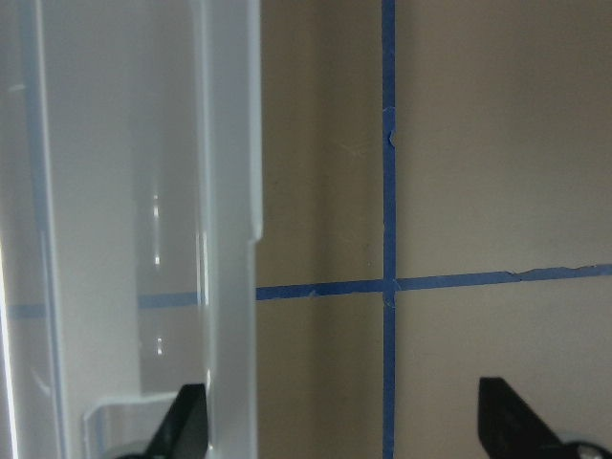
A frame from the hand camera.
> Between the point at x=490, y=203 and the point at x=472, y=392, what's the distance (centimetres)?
16.2 centimetres
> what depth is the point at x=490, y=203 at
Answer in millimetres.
358 millimetres
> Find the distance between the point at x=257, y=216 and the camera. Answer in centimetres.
32.7 centimetres
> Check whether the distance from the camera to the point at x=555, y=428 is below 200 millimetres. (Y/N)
N
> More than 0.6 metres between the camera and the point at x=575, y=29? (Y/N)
N
